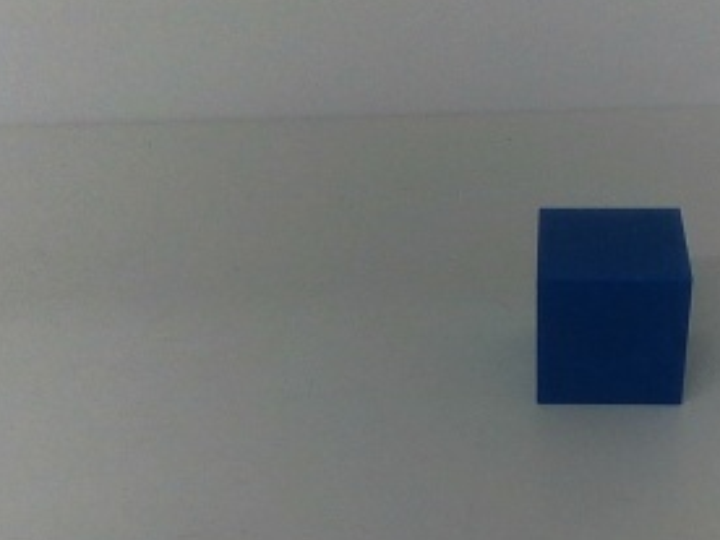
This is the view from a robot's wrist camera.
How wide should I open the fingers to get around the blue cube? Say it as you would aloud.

Five centimetres

